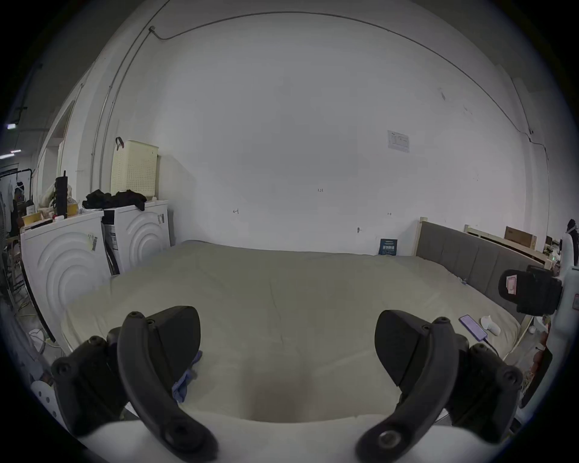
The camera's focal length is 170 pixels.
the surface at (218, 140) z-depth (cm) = 117.7
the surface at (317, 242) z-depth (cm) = 132.3
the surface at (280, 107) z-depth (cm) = 111.4
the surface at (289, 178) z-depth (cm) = 123.5
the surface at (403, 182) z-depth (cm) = 120.8
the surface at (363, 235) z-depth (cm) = 130.8
